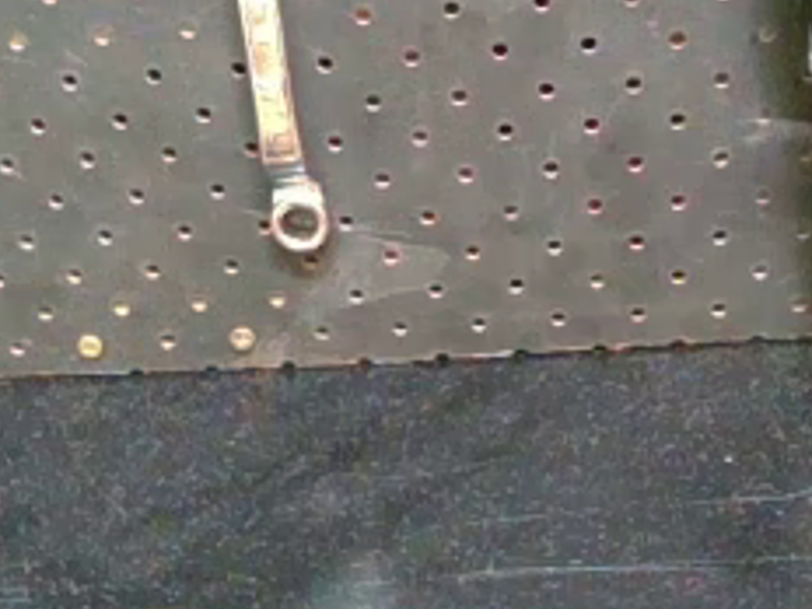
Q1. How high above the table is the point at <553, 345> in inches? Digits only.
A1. 0.0

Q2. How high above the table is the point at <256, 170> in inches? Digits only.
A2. 2.8

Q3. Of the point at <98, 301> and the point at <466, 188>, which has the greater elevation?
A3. point at <466, 188>

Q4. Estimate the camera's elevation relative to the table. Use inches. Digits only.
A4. 9.1

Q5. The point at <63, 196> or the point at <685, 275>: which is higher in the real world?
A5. point at <63, 196>

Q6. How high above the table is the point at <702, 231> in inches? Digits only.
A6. 1.7

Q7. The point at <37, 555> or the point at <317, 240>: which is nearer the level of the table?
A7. point at <37, 555>

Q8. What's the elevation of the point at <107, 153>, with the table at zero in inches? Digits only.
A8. 3.2

